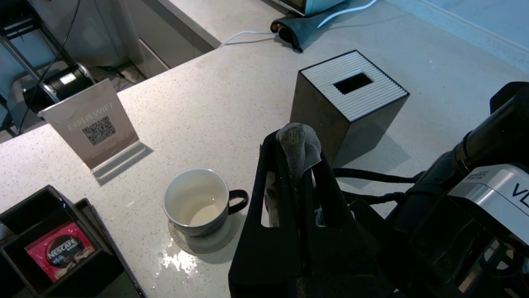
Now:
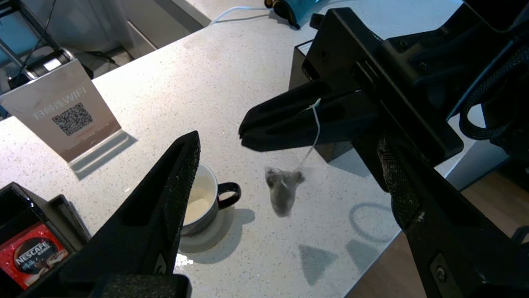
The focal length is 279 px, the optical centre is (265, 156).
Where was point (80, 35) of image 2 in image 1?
[92, 51]
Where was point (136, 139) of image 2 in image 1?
[152, 150]
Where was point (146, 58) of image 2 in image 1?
[161, 77]
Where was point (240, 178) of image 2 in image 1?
[247, 187]
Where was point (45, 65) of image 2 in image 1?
[61, 79]
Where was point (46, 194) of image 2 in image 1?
[71, 197]
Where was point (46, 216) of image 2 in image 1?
[77, 216]
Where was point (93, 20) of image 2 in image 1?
[105, 37]
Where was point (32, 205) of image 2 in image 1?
[64, 205]
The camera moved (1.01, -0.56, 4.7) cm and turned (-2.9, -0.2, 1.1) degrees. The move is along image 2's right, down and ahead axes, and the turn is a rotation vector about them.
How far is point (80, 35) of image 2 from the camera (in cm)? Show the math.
In image 1: (92, 51)
Lens distortion: small
With the camera's turn undone = (92, 51) rotated by (2.9, 0.2, -1.1) degrees = (88, 38)
Shift in x = 88 - 80 = 8 px, too small to triangulate
Depth: about 144.6 cm
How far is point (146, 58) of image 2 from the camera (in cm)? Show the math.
In image 1: (161, 77)
Lens distortion: small
With the camera's turn undone = (161, 77) rotated by (2.9, 0.2, -1.1) degrees = (159, 64)
Shift in x = 159 - 146 = 13 px
Pixels from centre = 159 - 265 = -106 px
Depth = (focal length * move right - pixels from centre * move ahead) / shift = (279 * 1.01 - (-106) * 4.7) / 13 = (281.79 - (-498.2)) / 13 = 779.99 / 13 = 60.0 cm
